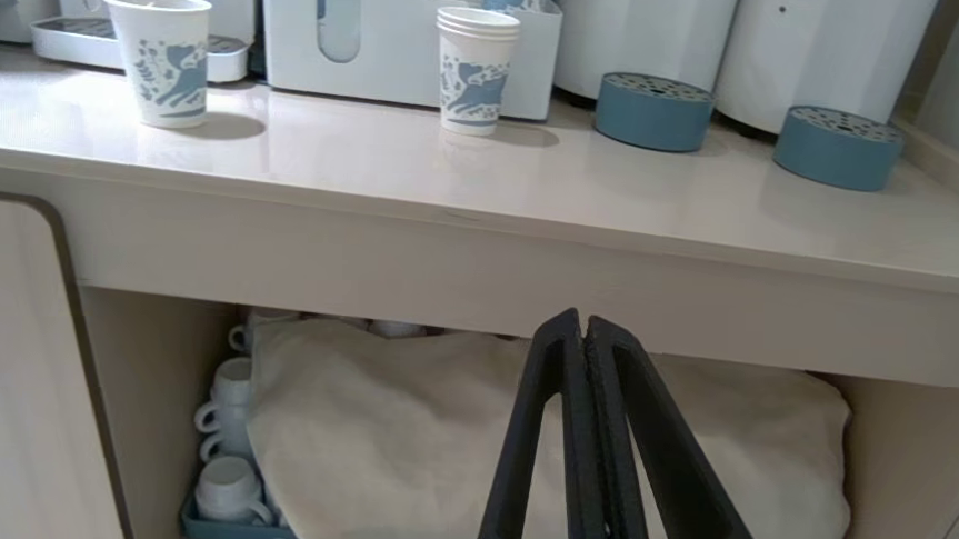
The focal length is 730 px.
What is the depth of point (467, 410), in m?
0.819
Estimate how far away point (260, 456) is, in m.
0.804
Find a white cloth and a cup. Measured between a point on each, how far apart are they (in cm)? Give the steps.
White cloth: at (379, 419), depth ≈ 81.4 cm
Cup: at (231, 489), depth ≈ 83.2 cm
Difference in the image plane ≈ 19.2 cm
Depth difference = 83.2 - 81.4 = 1.8 cm
Distance = sqrt(difference in the image plane^2 + depth difference^2) = sqrt(19.2^2 + 1.8^2) = 19.3 cm
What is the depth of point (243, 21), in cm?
73.7
